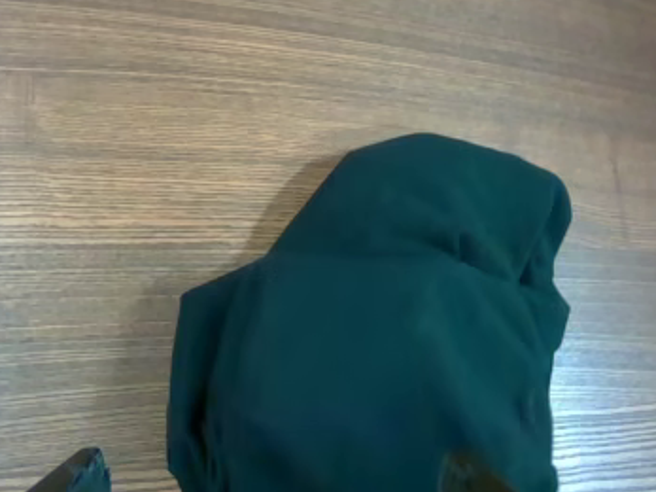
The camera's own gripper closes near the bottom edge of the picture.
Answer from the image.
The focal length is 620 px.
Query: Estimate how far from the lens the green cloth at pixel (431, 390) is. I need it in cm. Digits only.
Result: 29.4
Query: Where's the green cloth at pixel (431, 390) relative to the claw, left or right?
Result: right
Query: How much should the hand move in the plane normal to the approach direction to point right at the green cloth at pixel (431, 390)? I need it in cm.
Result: right: 7.4, down: 11.4
